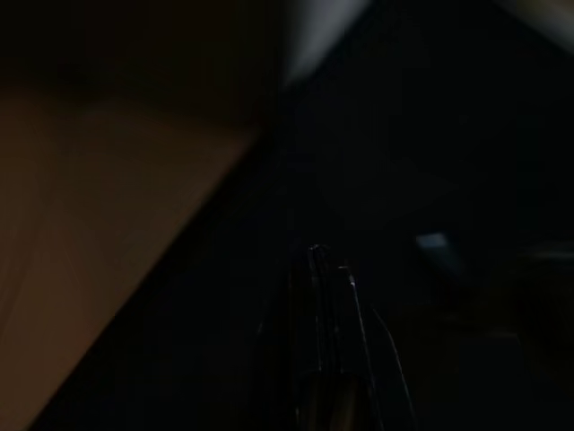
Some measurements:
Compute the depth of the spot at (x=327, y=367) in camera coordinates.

2.7 in.

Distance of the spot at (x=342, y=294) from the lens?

3.2 in.

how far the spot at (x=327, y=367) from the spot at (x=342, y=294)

0.7 in.

